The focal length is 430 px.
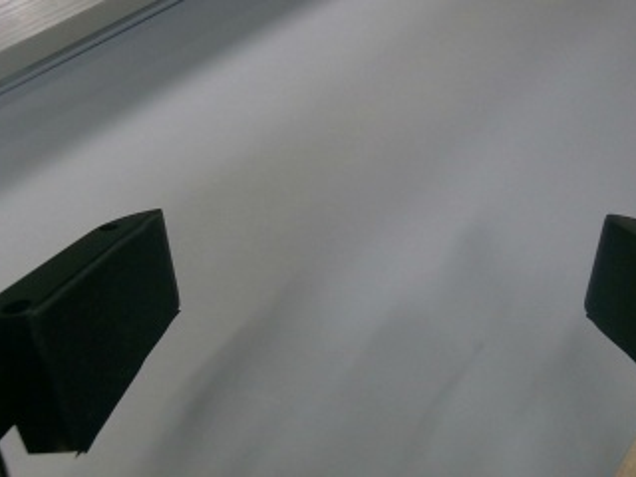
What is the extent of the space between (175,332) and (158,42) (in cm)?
13.2

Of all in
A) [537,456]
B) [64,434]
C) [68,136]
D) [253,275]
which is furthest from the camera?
[68,136]

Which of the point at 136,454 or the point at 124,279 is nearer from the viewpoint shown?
the point at 124,279

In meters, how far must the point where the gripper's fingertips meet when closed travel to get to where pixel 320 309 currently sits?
0.03

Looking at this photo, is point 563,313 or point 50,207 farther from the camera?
point 50,207

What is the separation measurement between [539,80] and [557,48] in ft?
0.08

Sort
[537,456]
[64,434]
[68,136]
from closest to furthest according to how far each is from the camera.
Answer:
[64,434]
[537,456]
[68,136]

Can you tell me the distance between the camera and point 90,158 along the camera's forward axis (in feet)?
0.53

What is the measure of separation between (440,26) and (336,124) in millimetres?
78

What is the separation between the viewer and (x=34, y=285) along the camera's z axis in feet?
0.22

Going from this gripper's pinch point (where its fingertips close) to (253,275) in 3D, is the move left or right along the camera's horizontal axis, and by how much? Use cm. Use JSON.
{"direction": "left", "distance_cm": 3.9}

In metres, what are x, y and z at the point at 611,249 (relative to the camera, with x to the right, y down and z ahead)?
(0.057, 0.002, 0.080)

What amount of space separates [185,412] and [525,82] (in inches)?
6.96

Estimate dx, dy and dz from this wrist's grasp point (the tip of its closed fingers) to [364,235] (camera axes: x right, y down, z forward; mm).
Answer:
(-3, -3, 32)

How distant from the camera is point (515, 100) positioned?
171mm

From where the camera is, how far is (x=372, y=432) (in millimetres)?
113

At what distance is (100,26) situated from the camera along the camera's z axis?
18.5 cm

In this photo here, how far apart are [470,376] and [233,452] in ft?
0.22

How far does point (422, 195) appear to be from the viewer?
15.0cm

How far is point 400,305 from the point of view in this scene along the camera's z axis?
0.427ft

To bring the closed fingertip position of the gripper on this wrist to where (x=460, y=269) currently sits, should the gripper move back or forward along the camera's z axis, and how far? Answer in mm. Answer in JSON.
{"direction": "forward", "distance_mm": 25}

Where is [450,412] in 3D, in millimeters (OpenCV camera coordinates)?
(36, 47, 114)

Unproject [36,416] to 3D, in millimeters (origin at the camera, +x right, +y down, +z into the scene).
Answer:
(-39, 25, 63)

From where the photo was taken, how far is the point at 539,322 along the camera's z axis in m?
0.12

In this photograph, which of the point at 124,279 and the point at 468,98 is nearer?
the point at 124,279

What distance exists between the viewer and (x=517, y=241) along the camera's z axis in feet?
0.46

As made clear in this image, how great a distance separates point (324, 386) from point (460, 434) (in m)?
0.04
